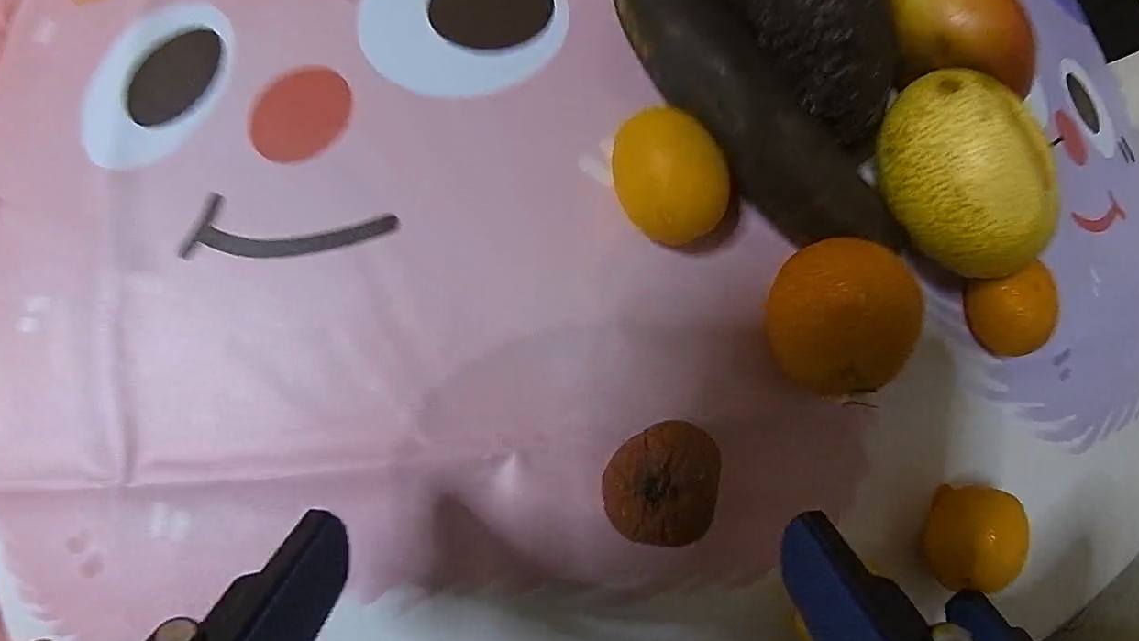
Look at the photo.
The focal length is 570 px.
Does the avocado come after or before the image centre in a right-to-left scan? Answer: Before
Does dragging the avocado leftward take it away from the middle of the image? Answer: No
